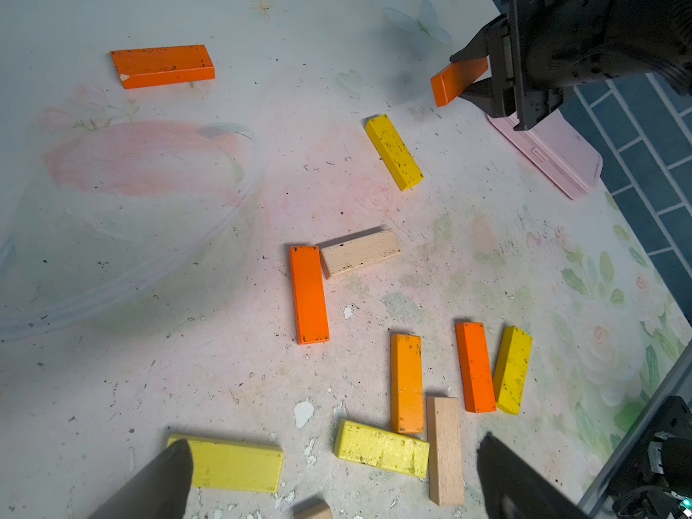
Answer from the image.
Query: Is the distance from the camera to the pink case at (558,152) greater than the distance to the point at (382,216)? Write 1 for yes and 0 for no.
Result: 1
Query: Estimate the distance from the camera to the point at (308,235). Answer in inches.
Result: The point at (308,235) sits about 12.0 in away.
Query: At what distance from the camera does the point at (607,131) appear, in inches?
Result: Its depth is about 22.0 in.
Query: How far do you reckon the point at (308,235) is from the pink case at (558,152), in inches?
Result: Around 15.6 in, point to point.
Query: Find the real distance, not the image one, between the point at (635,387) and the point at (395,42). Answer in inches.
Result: My estimate is 22.3 in.
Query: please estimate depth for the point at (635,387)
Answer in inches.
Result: 16.3 in or so.
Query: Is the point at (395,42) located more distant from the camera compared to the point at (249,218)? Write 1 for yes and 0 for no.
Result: 1
